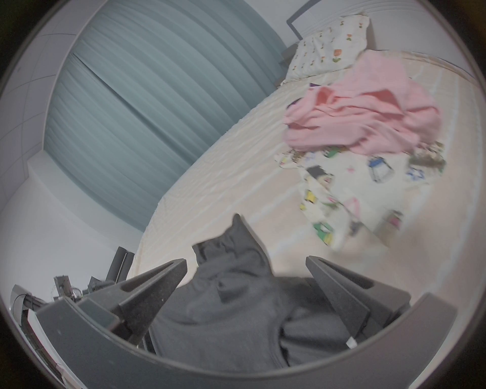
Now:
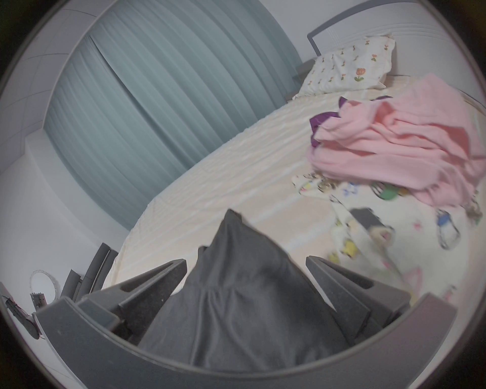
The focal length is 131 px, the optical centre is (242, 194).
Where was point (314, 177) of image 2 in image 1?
[290, 152]
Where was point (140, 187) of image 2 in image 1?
[148, 188]
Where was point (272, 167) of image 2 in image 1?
[261, 151]
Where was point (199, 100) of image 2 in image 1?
[192, 98]
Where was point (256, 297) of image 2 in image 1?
[250, 241]
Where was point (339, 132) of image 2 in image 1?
[293, 116]
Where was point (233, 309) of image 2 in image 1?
[235, 254]
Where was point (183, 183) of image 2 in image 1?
[189, 177]
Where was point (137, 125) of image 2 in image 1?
[136, 131]
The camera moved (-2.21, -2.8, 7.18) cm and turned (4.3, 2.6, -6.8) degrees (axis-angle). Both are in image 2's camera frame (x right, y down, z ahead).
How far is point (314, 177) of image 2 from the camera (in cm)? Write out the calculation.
Match in image 1: (290, 152)
Lens distortion: too large to triangulate
Estimated depth ≈ 20.5 cm
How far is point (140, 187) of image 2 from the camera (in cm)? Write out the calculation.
Match in image 1: (148, 188)
Lens distortion: too large to triangulate
Estimated depth ≈ 141.8 cm
